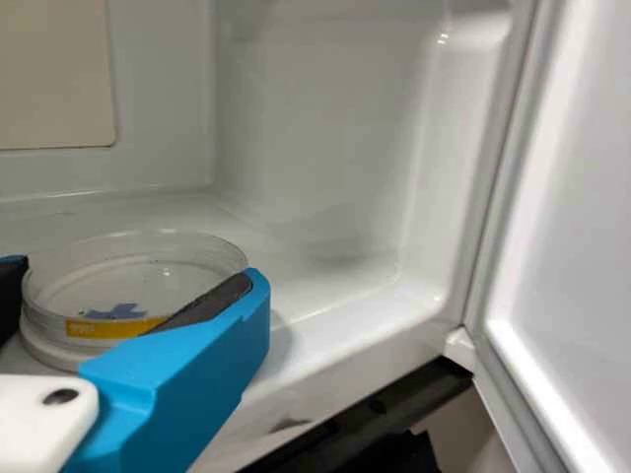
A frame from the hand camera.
For pixel (567, 421) versus pixel (181, 191), the deeper object is pixel (181, 191).
The camera sees pixel (560, 409) at a depth of 17.0 centimeters.
The camera sees pixel (200, 183) at a depth of 40.1 centimeters.
Measured point to point, pixel (560, 409) and pixel (181, 191) are 32.5 centimeters apart.
